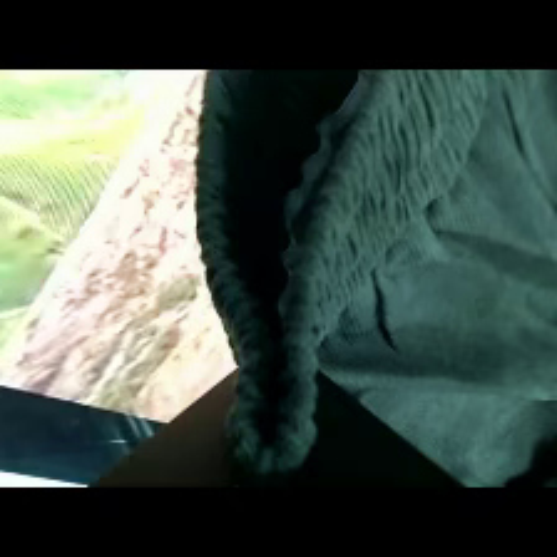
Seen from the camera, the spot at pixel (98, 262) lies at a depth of 0.21 m.
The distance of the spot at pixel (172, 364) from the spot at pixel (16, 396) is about 0.06 m.
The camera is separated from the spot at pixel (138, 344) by 0.23 m.
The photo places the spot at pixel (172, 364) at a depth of 0.24 m.
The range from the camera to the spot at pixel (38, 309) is 0.21 m.
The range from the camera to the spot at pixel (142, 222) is 0.22 m.
